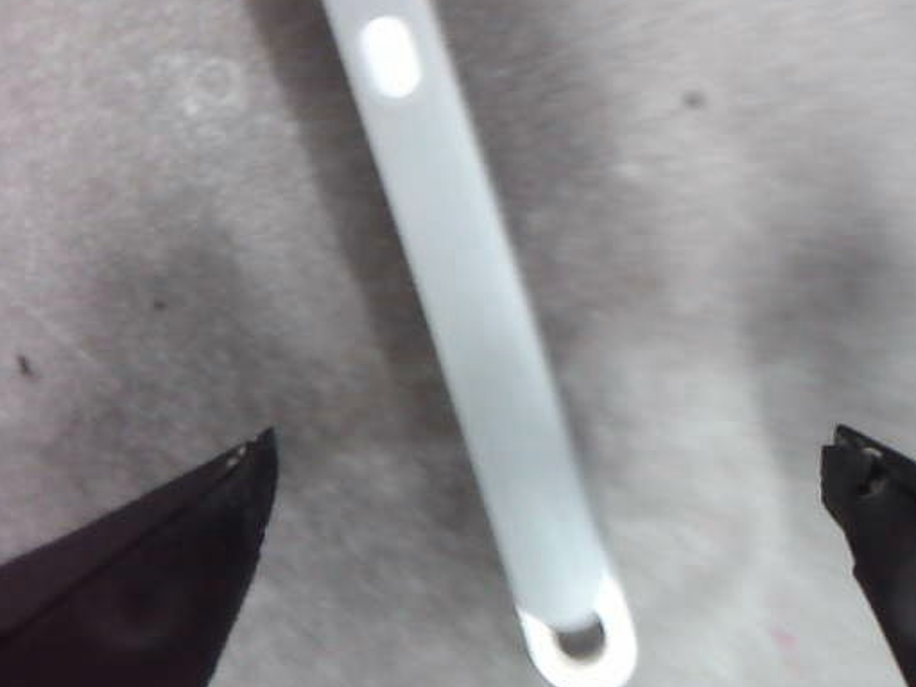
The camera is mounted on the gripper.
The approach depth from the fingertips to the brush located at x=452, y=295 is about 3.0 centimeters.
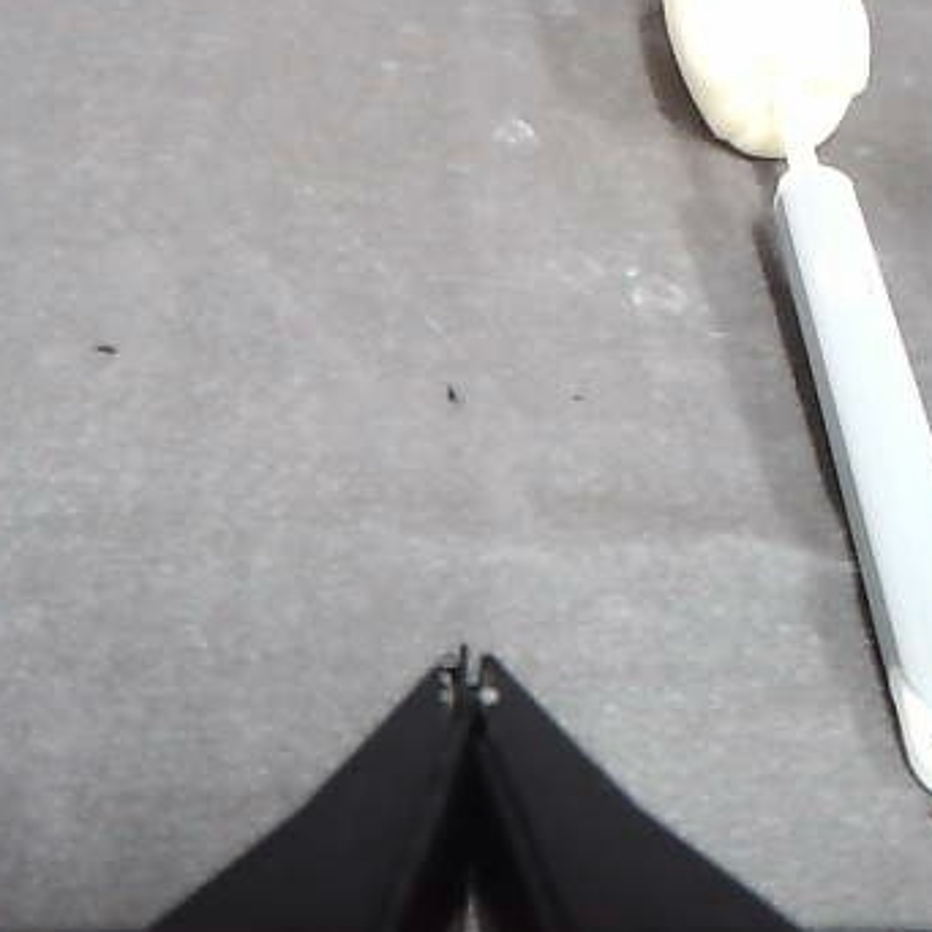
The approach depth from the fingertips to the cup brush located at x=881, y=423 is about 12.7 centimeters.
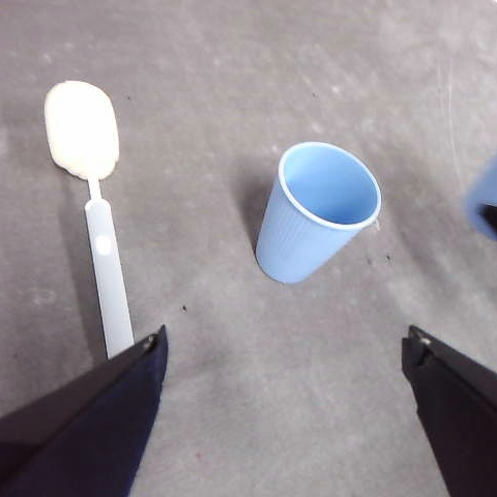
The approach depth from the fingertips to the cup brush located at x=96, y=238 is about 22.6 centimeters.
